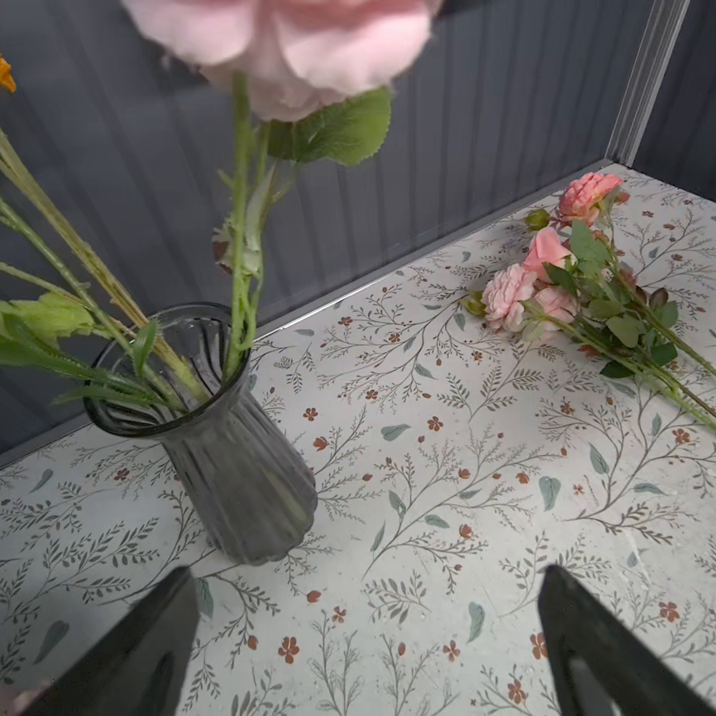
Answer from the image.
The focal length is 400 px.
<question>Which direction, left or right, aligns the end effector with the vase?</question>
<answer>Left</answer>
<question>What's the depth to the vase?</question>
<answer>11.7 in</answer>
